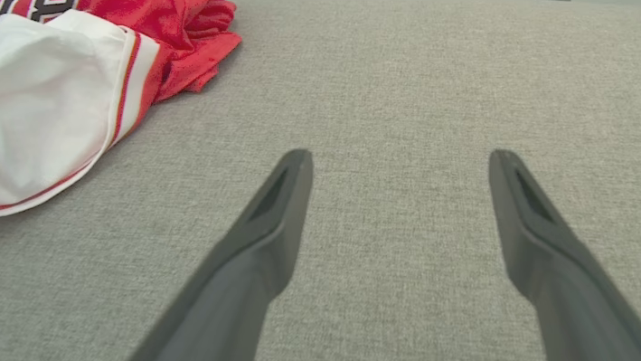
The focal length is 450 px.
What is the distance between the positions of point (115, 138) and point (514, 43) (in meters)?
0.28

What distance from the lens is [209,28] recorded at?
0.33m

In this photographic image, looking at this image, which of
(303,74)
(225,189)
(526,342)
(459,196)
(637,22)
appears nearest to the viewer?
(526,342)

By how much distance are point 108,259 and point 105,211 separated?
3.0cm

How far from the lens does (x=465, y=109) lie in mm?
260

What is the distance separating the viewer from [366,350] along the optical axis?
0.18 m

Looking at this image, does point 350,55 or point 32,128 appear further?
point 350,55

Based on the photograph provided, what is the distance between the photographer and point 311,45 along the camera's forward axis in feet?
1.11

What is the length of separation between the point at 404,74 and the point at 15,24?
22.4 centimetres

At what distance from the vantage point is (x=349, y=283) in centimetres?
19.3

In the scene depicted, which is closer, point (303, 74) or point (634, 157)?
point (634, 157)

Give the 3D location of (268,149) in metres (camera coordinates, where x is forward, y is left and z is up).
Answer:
(0.253, 0.029, 0.018)

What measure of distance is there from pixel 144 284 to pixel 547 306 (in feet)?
0.58

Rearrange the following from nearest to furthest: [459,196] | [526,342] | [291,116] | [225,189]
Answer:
1. [526,342]
2. [459,196]
3. [225,189]
4. [291,116]

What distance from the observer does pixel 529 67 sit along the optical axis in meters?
0.29

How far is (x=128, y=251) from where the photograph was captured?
218mm

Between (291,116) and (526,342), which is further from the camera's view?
(291,116)

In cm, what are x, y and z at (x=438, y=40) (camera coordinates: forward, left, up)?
(32.7, -9.1, 10.9)

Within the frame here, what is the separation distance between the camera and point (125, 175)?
25.2cm

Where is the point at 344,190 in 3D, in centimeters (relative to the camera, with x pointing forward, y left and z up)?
(22.7, -1.2, -0.5)

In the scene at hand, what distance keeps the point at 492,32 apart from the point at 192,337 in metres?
0.34

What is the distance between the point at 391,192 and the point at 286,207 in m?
0.14

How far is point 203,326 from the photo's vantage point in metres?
0.07
